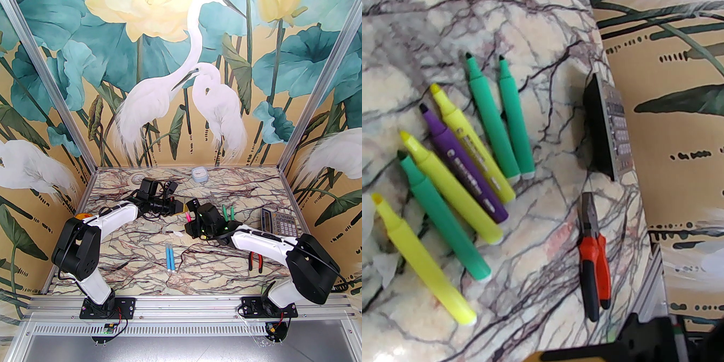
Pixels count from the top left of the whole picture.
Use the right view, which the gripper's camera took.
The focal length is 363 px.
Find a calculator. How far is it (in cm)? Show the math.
Location: (609, 131)
Opposite edges: (597, 73), (615, 181)
Span in pixels = √((615 - 597)² + (181 - 73)²) = 109 px
Actual span ≈ 13.6 cm
Depth = focal length · actual span / span in pixels = 363 · 13.6 / 109 = 45.3 cm
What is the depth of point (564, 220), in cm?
41.2
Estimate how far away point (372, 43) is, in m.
0.20
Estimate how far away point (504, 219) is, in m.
0.30
